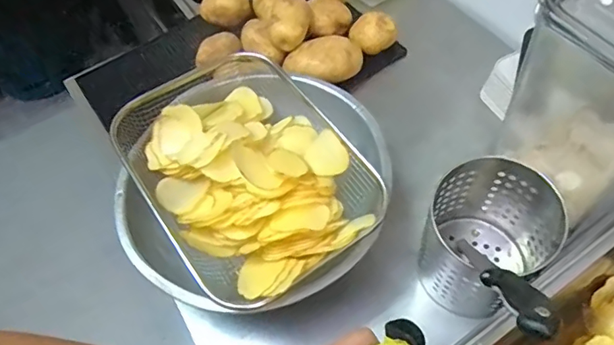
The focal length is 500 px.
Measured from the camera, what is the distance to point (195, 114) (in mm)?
544

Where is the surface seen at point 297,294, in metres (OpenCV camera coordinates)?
(-0.009, 0.115, 0.467)

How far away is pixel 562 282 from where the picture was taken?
399 mm

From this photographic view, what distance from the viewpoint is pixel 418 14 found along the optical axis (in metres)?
0.81

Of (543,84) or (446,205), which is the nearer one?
(446,205)

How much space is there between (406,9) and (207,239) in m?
0.52

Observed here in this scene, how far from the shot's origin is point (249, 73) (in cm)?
61.8

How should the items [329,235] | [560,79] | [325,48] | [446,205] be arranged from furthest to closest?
[325,48], [560,79], [446,205], [329,235]

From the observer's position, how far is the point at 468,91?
0.79m

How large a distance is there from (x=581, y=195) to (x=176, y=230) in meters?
0.42

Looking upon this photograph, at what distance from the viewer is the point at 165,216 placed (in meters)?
0.53

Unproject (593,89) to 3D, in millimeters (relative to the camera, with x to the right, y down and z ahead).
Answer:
(343, -100, 593)

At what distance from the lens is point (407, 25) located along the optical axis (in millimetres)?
806

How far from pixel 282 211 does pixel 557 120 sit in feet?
1.14

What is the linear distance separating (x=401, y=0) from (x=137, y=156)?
0.50 meters

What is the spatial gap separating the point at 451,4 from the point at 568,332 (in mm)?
528

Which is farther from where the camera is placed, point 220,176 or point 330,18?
point 330,18

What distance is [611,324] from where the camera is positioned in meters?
0.47

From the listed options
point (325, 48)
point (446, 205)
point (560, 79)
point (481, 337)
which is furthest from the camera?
point (325, 48)

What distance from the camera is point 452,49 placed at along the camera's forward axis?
2.596 feet

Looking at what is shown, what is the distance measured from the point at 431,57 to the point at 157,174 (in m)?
0.47

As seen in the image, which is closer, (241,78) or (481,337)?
(481,337)

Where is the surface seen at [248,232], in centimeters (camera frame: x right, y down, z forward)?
(-5.9, 6.0, 49.8)
